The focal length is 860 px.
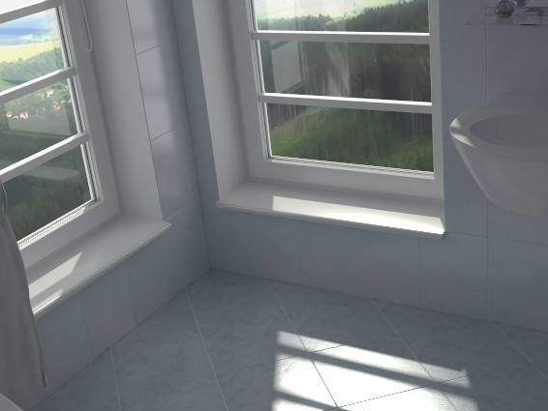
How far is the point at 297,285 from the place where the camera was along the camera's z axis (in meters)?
3.47

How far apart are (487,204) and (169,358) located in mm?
1236

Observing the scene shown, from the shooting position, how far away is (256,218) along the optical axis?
3454mm

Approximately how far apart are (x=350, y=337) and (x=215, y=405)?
58 cm

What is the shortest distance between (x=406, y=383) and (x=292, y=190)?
103cm

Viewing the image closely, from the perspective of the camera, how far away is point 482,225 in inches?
116

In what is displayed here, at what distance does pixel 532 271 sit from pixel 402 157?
0.65 meters

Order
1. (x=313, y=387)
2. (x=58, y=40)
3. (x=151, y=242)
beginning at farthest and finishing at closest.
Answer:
(x=151, y=242) > (x=58, y=40) > (x=313, y=387)

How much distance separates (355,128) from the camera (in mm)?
3298

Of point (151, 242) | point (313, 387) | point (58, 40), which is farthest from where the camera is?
point (151, 242)

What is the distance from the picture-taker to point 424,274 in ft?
10.3

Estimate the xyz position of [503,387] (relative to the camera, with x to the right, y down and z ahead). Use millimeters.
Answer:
(726, 575, 2720)

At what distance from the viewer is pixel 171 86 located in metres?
3.32

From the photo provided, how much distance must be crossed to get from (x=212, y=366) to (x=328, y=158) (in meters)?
0.96

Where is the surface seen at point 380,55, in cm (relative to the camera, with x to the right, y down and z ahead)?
(39, -54, 312)

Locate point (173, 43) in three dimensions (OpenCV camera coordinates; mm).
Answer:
(-385, -625, 3294)

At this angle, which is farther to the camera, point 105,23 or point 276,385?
point 105,23

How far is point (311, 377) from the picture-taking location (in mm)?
2874

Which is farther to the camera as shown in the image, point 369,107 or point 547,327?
point 369,107

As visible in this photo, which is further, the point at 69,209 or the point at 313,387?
the point at 69,209

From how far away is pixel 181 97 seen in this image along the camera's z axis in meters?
3.38

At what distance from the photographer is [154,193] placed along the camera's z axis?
3.34m

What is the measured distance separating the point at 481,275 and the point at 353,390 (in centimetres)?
64
